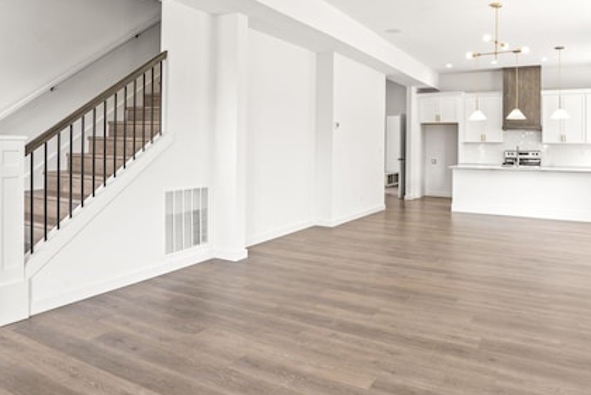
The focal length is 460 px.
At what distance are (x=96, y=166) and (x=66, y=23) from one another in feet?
5.95

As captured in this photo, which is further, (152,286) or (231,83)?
(231,83)

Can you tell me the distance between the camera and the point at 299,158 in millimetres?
7000

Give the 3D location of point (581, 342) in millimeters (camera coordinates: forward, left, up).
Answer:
(3034, -1897, -954)

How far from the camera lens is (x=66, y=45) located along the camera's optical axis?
17.3ft

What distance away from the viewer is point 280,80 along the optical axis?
6447 millimetres

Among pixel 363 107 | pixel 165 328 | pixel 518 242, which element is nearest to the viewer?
pixel 165 328

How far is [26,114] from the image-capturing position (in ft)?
16.4

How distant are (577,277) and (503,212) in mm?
4569

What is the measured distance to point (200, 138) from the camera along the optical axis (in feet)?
16.8

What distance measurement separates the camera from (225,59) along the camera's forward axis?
5138mm

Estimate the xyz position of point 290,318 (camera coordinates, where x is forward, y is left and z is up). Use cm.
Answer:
(350, 3, -90)

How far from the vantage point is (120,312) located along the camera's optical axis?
363 cm

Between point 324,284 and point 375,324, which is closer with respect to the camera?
point 375,324

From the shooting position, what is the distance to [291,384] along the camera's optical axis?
2541 mm

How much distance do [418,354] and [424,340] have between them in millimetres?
229

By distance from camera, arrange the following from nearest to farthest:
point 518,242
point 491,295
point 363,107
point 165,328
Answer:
point 165,328, point 491,295, point 518,242, point 363,107

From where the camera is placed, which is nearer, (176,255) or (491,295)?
(491,295)

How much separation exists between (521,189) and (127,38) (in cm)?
738

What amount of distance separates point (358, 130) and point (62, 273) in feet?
18.6

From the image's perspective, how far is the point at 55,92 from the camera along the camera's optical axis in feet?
17.3

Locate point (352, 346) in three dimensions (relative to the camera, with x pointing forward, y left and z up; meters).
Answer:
(3.00, -0.37, -0.96)

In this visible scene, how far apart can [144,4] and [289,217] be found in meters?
3.58
